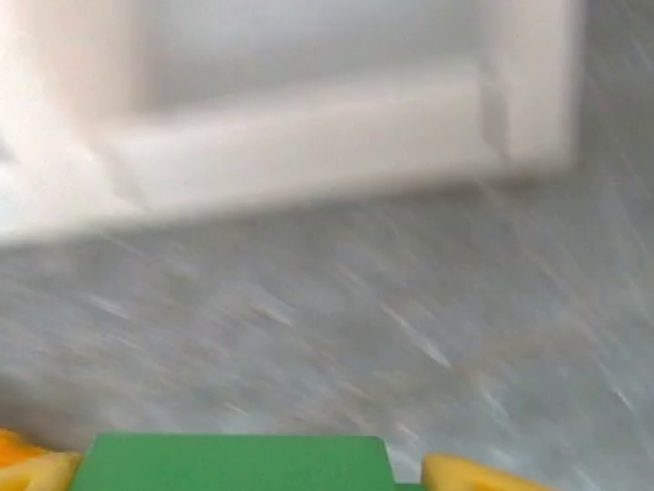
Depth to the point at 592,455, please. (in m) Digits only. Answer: 0.194
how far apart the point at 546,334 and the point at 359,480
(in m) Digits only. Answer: 0.127
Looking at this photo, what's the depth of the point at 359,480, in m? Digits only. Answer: 0.083
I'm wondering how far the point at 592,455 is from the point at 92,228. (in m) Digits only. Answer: 0.157
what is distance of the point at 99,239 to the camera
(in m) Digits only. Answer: 0.220
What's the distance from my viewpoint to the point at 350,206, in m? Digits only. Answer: 0.207
